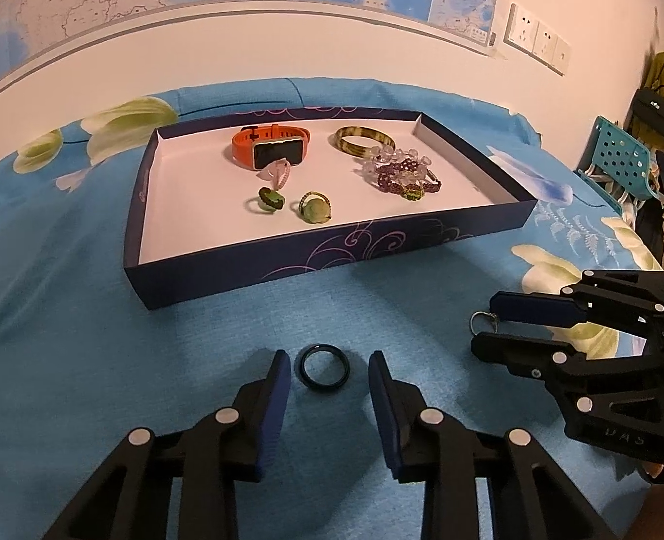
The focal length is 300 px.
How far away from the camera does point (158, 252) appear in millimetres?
157

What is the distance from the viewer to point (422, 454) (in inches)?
2.52

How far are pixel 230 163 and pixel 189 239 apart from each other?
97mm

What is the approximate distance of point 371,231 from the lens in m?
0.156

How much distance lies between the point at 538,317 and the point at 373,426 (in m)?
0.109

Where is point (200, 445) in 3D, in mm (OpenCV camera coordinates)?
(-34, 44, 61)

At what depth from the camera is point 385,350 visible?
13.7 centimetres

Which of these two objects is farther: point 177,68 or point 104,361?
point 177,68

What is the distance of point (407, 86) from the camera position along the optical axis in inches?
14.75

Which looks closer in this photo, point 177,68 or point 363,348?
point 363,348

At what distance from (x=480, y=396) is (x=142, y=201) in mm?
221

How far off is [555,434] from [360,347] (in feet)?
0.403

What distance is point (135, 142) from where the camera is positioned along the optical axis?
0.272 metres

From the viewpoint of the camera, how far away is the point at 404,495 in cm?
9.1

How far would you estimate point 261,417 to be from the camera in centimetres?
7.5

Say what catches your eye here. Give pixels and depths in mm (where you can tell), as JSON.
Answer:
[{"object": "bangle", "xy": [364, 141]}, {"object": "pink charm", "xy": [278, 172], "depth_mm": 216}, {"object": "teal basket", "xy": [620, 155]}, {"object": "dark blue tray", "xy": [278, 273], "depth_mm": 154}, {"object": "orange watch", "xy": [270, 147], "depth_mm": 216}, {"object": "dark ring", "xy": [322, 367]}]

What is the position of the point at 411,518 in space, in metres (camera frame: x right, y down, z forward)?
(0.032, 0.097, 0.084)

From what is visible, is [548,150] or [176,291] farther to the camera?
[548,150]
